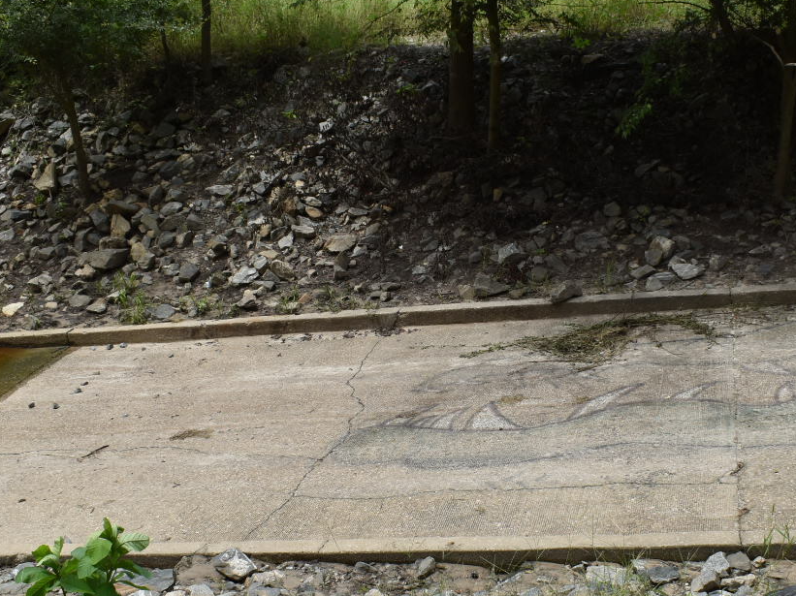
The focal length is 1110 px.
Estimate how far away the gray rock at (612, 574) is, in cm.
510.5
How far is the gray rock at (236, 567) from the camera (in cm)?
555.1
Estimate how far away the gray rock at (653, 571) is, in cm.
512.1
